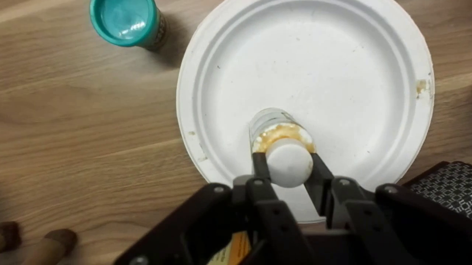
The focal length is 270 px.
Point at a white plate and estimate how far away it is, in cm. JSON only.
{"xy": [317, 73], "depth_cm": 24.5}
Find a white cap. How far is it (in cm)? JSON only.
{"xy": [290, 165], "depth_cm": 15.0}
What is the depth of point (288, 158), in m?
0.15
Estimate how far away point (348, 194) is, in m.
0.12
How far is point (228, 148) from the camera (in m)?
0.26
